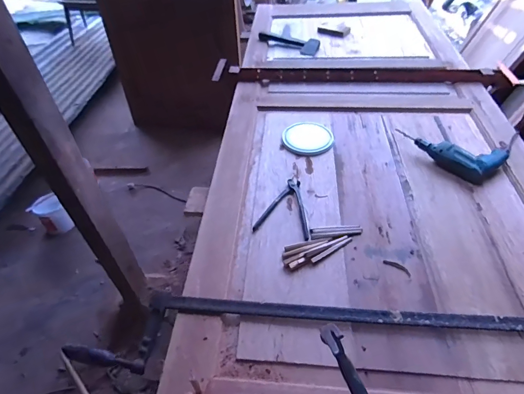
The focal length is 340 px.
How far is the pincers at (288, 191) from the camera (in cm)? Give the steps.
Endpoints: (299, 181), (252, 232)
Real span ≈ 19.3 cm
Span in the image = √((299 − 252)² + (232 − 181)²) = 69 px
Depth = focal length × real span / span in the image = 340 × 19.3 / 69 = 95.1 cm
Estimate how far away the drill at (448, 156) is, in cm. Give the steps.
Endpoints: (395, 130), (516, 136)
Real span ≈ 37.9 cm
Span in the image = √((516 − 395)² + (136 − 130)²) = 121 px
Depth = focal length × real span / span in the image = 340 × 37.9 / 121 = 106.5 cm
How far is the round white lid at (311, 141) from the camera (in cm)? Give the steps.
Endpoints: (281, 139), (334, 139)
Real span ≈ 17.9 cm
Span in the image = 334 − 281 = 53 px
Depth = focal length × real span / span in the image = 340 × 17.9 / 53 = 114.8 cm
